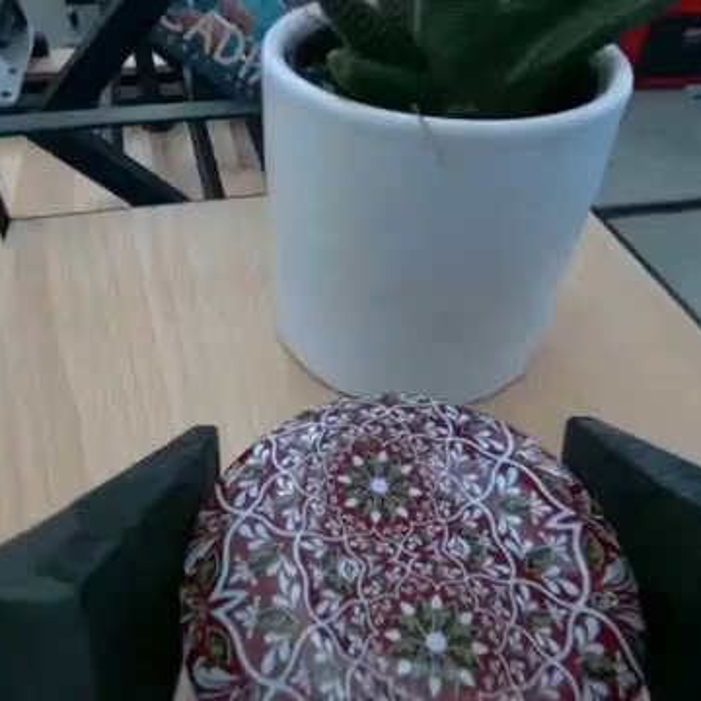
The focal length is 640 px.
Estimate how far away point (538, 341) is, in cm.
15.7
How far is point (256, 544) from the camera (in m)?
0.08
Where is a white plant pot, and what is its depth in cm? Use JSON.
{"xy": [431, 207], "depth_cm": 11.9}
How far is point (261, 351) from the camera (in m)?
0.16
